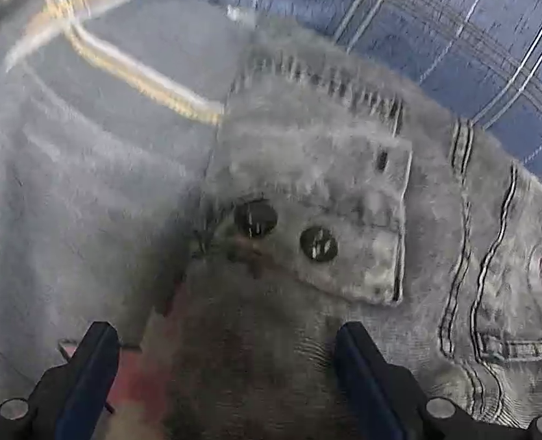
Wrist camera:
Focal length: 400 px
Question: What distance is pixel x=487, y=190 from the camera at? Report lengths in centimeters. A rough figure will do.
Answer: 21 centimeters

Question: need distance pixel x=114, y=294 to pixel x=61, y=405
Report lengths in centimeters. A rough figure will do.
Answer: 9 centimeters

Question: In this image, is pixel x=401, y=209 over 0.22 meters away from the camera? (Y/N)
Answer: N

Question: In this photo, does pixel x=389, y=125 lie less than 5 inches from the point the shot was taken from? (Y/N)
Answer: N

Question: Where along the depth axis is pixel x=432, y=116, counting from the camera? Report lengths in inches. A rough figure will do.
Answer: 8 inches

